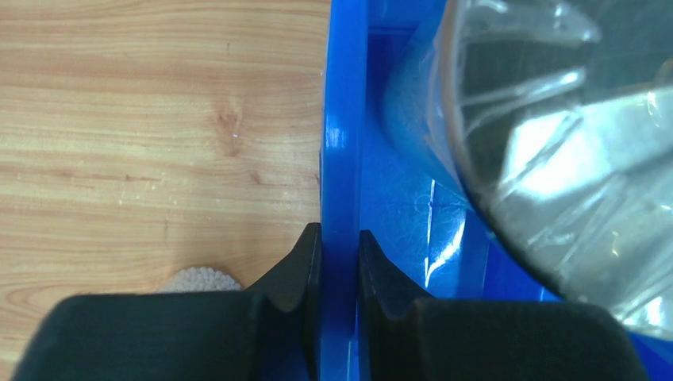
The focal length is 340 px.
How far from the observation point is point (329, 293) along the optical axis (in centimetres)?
11.4

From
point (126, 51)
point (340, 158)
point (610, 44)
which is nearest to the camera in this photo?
point (610, 44)

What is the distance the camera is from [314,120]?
191mm

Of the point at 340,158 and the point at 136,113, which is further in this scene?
the point at 136,113

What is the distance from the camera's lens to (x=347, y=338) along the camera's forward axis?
0.384ft

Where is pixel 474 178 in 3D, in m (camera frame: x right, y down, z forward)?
(0.030, -0.004, 0.078)

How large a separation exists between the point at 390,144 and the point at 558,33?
0.122m

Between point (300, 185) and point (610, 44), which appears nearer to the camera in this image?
point (610, 44)

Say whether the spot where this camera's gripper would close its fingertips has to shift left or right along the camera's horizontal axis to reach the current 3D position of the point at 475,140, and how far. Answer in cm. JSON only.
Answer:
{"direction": "right", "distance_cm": 3.0}

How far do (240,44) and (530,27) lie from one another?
15.3cm

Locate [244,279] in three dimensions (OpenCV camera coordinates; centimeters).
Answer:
(-6.1, 5.3, 21.3)

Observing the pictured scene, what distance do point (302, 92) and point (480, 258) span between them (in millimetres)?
141

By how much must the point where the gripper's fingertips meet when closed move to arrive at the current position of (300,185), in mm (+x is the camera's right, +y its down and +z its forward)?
(-24, -24, 50)

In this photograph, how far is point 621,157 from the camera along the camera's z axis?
2.91 inches

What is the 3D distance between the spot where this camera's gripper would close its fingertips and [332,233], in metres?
0.037

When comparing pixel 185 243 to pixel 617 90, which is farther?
pixel 185 243

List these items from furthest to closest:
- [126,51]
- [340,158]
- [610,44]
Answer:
[126,51] > [340,158] > [610,44]

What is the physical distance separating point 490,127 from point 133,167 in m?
0.199

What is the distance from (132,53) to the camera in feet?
0.608

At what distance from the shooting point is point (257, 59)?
0.606ft

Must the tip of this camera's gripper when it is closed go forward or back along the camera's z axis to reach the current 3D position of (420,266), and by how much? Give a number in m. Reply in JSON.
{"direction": "forward", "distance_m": 0.056}

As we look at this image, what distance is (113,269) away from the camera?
0.214m

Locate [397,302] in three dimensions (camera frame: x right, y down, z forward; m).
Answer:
(0.012, 0.023, 0.073)

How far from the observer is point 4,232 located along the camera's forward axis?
210mm

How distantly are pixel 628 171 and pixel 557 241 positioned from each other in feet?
0.070

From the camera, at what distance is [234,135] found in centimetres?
19.4
